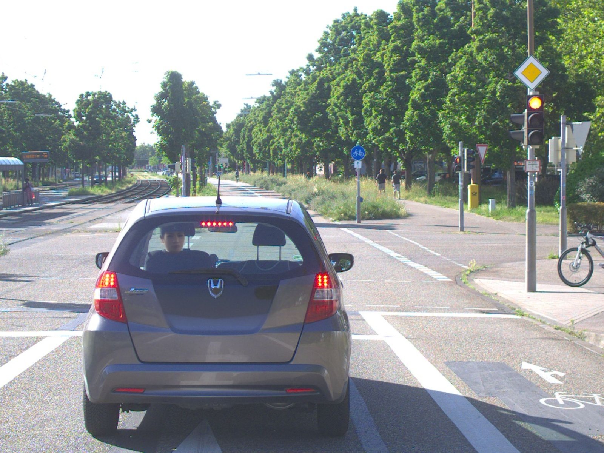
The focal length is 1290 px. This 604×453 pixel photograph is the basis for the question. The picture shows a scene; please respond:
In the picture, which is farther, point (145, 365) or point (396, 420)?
point (396, 420)

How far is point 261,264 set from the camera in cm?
916

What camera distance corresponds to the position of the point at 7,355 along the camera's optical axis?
12.3m

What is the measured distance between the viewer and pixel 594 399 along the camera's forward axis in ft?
33.0

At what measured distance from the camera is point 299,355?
7.67m

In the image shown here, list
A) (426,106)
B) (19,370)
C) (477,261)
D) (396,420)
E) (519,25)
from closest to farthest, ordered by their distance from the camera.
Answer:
1. (396,420)
2. (19,370)
3. (477,261)
4. (519,25)
5. (426,106)

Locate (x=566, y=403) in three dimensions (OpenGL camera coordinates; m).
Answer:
(2.03, -1.34, -9.94)

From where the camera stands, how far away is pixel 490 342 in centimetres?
1399

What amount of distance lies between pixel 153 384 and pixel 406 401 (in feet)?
9.26

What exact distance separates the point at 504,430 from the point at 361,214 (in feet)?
156

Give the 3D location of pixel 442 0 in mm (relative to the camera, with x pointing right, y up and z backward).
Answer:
(8695, 13841, -79873)

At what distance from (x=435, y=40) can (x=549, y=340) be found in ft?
184

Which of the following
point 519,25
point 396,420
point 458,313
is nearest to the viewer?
point 396,420

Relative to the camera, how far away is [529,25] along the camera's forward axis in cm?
5525

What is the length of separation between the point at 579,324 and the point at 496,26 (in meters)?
42.8

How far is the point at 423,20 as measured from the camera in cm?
7993

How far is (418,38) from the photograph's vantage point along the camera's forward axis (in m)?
79.1

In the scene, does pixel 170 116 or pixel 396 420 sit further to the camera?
pixel 170 116

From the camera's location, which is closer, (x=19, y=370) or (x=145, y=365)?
(x=145, y=365)

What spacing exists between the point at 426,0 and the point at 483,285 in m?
59.0

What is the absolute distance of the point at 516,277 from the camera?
24.4m

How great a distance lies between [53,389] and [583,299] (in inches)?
444

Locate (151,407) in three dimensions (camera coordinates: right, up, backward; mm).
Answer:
(-914, -1093, -7853)
